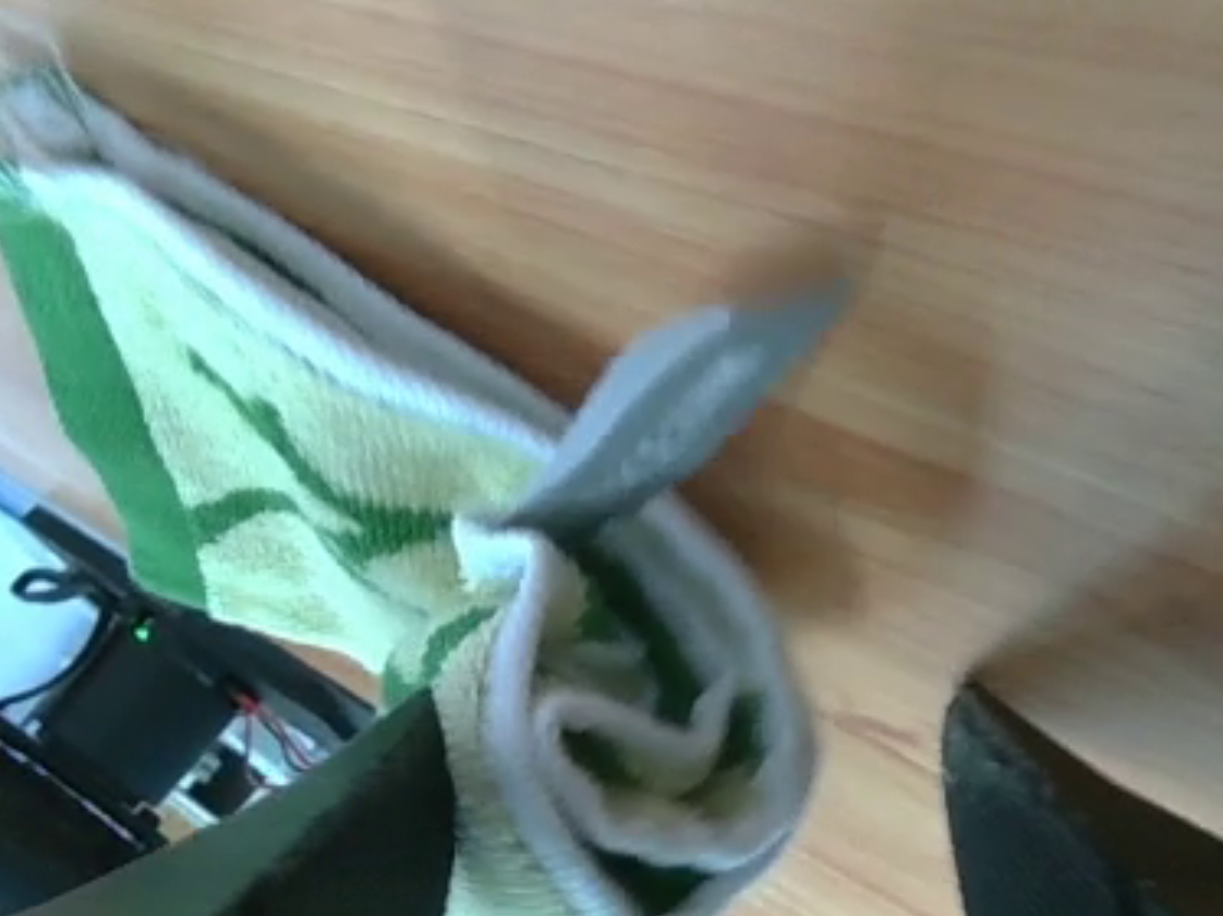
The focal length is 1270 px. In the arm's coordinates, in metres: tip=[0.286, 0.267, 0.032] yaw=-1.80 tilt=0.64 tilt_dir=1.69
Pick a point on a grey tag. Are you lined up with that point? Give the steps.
Grey tag: pixel (681, 390)
Going straight down, the gripper lands at: (705, 707)
Error right in the image ≈ -0.009 m
Error up in the image ≈ 0.046 m
Image right, in the arm's axes = (cos(yaw), sin(yaw)) = (cos(-1.80), sin(-1.80)) = (-0.227, -0.974)
Image up, in the arm's axes = (-sin(yaw), cos(yaw)) = (0.974, -0.227)
Move = error right * image right + error up * image up = -0.009 * (-0.227, -0.974) + 0.046 * (0.974, -0.227) = (0.047, -0.002) m
Target = tip + move = (0.286, 0.267) + (0.047, -0.002) = (0.333, 0.265) m
Length of the move = sqrt(0.047^2 + (-0.002)^2) = 0.047 m
Lined up (within 0.02 m)? 0.047 >= 0.02, so no
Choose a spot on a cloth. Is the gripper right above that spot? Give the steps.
Cloth: pixel (312, 459)
Going straight down, the gripper lands at: (705, 707)
Error right in the image ≈ -0.062 m
Error up in the image ≈ 0.000 m
Image right, in the arm's axes = (cos(yaw), sin(yaw)) = (cos(-1.80), sin(-1.80)) = (-0.227, -0.974)
Image up, in the arm's axes = (-sin(yaw), cos(yaw)) = (0.974, -0.227)
Move = error right * image right + error up * image up = -0.062 * (-0.227, -0.974) + 0.000 * (0.974, -0.227) = (0.014, 0.060) m
Target = tip + move = (0.286, 0.267) + (0.014, 0.060) = (0.300, 0.327) m
Length of the move = sqrt(0.014^2 + 0.060^2) = 0.062 m
Lined up (within 0.02 m)? 0.062 >= 0.02, so no
